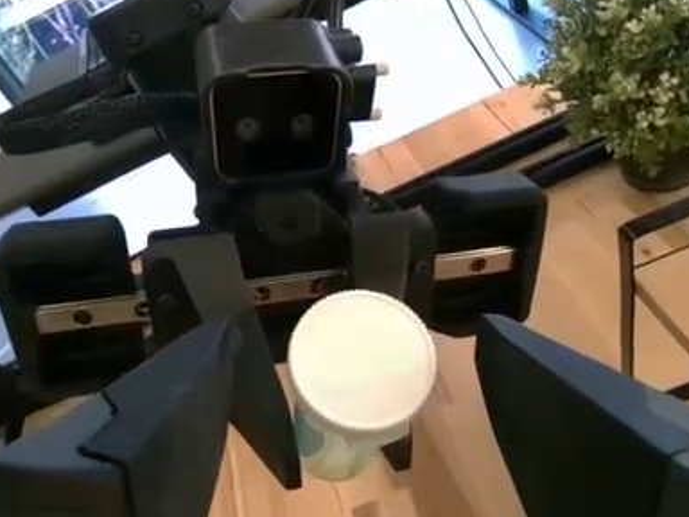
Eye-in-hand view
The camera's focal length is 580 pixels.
What's the fingertip-to-target distance if the target is the white cap at 363,358? Answer in centimetres.
0.4 centimetres
